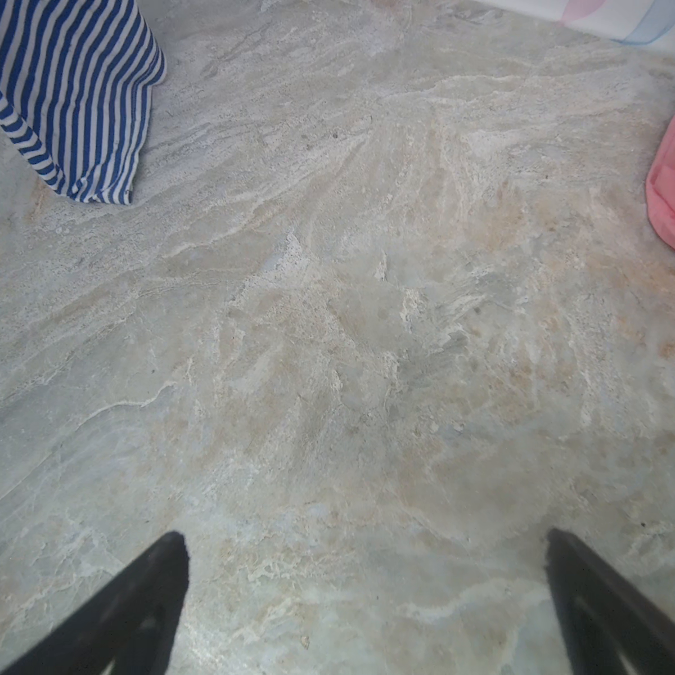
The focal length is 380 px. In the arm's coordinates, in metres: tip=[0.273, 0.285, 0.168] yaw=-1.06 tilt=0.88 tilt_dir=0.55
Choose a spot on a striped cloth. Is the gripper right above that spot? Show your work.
Striped cloth: pixel (57, 64)
Spot straight below the gripper: (379, 527)
Gap right in the image ~ -0.243 m
Gap up in the image ~ 0.308 m
Image right, in the arm's axes = (cos(yaw), sin(yaw)) = (cos(-1.06), sin(-1.06)) = (0.489, -0.872)
Image up, in the arm's axes = (-sin(yaw), cos(yaw)) = (0.872, 0.489)
Move = gap right * image right + gap up * image up = -0.243 * (0.489, -0.872) + 0.308 * (0.872, 0.489) = (0.150, 0.363) m
Goal = tip + move = (0.273, 0.285) + (0.150, 0.363) = (0.423, 0.648) m
Length of the move = sqrt(0.150**2 + 0.363**2) = 0.393 m
Lined up (within 0.02 m)? 0.393 >= 0.02, so no
